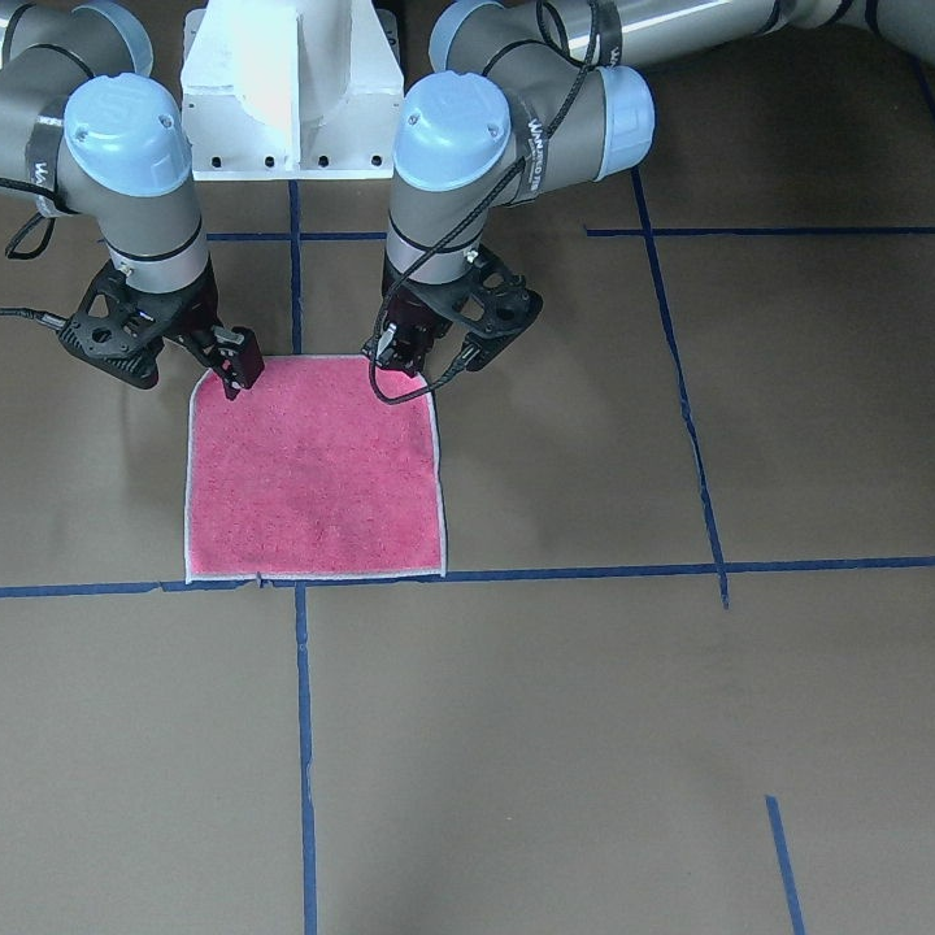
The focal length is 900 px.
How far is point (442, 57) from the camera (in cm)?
75.3
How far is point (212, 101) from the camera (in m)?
1.053
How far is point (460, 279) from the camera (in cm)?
72.3
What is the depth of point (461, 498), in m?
0.875
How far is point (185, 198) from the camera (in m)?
0.632
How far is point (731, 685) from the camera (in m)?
0.813
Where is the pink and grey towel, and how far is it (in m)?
(296, 468), 0.884 m
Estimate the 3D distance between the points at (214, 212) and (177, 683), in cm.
52.9
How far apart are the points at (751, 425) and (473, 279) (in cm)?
38.5
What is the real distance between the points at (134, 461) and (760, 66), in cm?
91.4
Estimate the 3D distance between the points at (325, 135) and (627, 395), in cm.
45.0
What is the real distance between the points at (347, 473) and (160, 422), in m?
0.192
